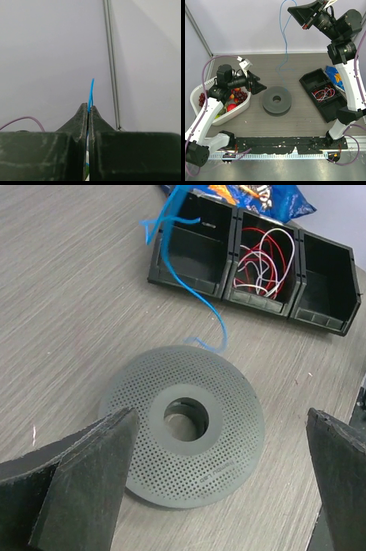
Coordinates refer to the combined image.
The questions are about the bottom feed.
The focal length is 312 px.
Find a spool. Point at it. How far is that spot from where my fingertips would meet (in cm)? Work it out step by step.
Where the fingertips would meet: pixel (221, 414), depth ≈ 14.9 cm
Spool: pixel (212, 466), depth ≈ 35.5 cm
Ahead = object depth - fingertip depth = 35.5 - 14.9 = 20.6 cm
Right of the fingertips ≈ -1.4 cm
Down from the fingertips ≈ 8.4 cm
Straight-line distance = √(ahead² + right² + down²) = √(20.6² + (-1.4)² + 8.4²) = 22.3 cm
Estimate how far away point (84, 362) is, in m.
0.427
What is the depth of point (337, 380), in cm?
55.8
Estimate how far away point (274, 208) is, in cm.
65.7
